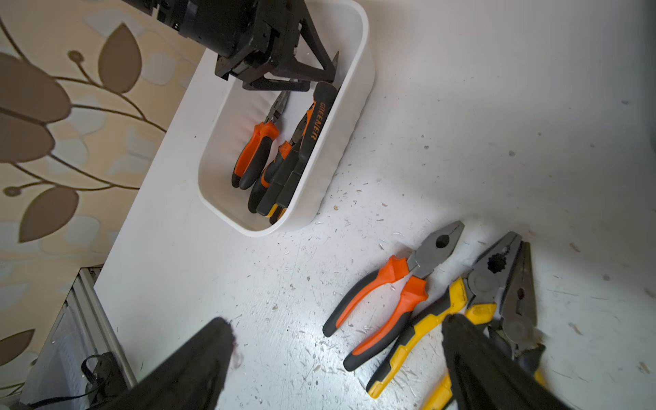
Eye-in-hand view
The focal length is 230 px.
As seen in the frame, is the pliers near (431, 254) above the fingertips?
Yes.
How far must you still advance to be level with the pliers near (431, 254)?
The pliers near (431, 254): 0.096 metres.
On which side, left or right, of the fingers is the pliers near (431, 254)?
It's right for the pliers near (431, 254).
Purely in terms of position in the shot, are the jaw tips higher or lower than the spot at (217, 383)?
In the shot, the jaw tips appear higher than the spot at (217, 383).
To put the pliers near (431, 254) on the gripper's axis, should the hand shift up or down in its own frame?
It's down in the gripper's frame.
